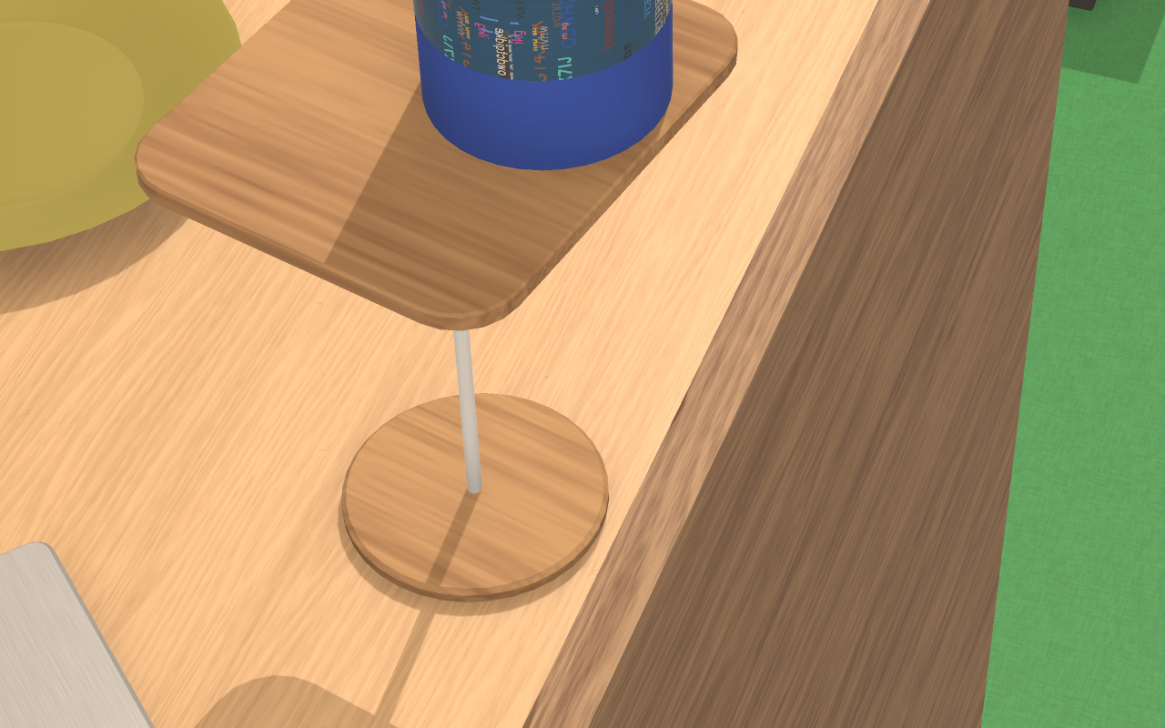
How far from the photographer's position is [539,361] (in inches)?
47.57

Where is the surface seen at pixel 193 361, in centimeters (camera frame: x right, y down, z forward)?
(-16.6, -0.1, 121.4)

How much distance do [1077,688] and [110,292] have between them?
1.152 meters

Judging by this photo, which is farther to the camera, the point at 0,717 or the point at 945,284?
the point at 945,284

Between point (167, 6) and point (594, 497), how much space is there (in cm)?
36.7

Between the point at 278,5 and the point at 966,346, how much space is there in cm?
40.4

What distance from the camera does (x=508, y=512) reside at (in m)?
1.140

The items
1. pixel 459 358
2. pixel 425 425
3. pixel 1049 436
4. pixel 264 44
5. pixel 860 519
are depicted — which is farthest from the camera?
pixel 1049 436

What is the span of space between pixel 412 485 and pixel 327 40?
0.212 m

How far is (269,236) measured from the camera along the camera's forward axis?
37.45 inches

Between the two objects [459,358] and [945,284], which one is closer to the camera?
[459,358]

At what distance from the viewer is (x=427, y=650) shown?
3.623 feet

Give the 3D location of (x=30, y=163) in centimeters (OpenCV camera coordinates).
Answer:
(-25.1, -9.1, 129.8)

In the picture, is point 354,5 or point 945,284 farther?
point 945,284

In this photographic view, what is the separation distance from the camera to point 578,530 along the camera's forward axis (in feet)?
3.717

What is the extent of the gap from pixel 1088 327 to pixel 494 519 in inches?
55.36

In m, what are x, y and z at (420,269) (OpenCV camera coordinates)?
(-0.053, -0.031, 0.938)

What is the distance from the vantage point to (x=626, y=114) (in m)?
0.964

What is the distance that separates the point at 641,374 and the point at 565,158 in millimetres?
248

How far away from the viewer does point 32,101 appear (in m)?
1.327

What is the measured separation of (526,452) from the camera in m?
1.162

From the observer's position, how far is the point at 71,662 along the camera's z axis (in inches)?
42.91

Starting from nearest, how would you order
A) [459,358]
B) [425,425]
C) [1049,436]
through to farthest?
[459,358] < [425,425] < [1049,436]
